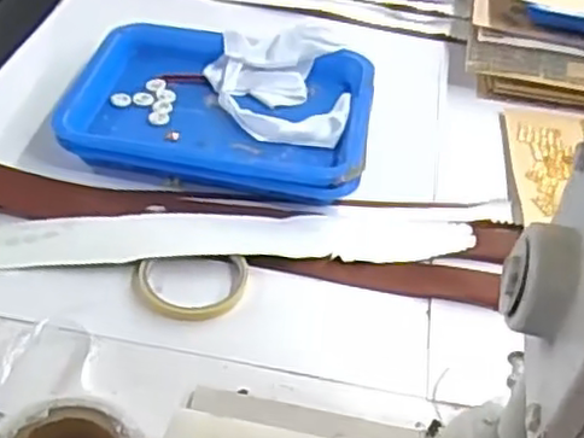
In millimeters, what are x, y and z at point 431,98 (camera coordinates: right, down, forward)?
(150, -129, 842)

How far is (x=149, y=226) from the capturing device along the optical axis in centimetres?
65.4

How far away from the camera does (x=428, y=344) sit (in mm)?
597

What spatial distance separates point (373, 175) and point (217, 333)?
23.8cm

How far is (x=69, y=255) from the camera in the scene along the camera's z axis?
2.045ft

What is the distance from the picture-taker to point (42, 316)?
0.58m

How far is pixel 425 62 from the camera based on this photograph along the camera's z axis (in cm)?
88.9

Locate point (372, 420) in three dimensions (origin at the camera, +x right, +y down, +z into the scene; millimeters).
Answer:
(57, 143, 542)

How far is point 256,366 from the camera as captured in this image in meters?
0.57

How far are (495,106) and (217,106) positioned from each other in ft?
0.97

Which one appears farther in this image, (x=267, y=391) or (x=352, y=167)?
(x=352, y=167)

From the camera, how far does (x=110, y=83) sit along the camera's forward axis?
76.4 centimetres

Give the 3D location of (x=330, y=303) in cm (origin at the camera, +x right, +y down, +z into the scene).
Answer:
(3.1, 6.8, 62.0)

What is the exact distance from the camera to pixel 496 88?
853 millimetres

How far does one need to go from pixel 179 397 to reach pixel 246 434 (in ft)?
0.30

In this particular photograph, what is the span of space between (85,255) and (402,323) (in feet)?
0.86

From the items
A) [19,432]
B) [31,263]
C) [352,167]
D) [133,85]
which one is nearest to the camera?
[19,432]

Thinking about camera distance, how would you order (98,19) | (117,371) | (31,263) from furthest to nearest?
(98,19)
(31,263)
(117,371)

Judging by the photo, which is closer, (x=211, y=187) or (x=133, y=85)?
(x=211, y=187)

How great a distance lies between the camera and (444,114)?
2.698 feet

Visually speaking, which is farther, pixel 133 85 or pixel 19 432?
pixel 133 85

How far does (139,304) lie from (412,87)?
1.362 ft

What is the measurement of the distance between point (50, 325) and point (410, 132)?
41.1cm
